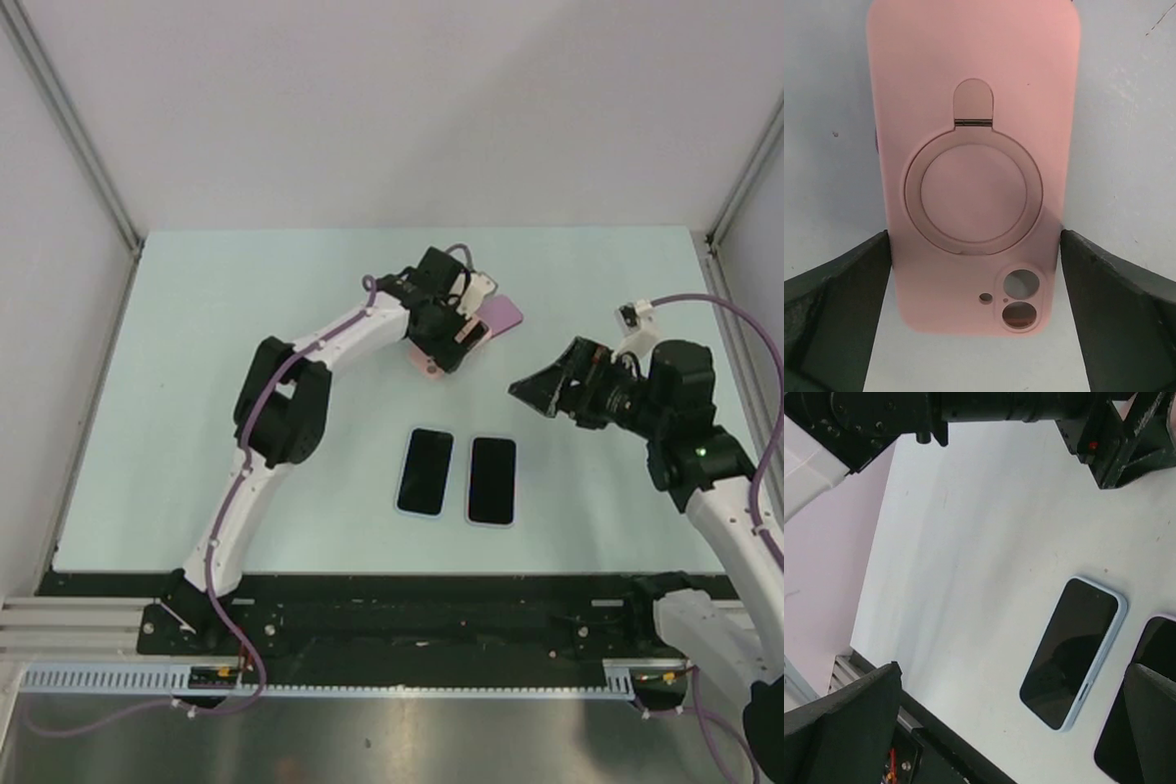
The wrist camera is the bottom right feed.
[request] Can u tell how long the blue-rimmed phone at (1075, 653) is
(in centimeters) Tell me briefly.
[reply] I make the blue-rimmed phone at (1075, 653) about 14.8 centimetres.
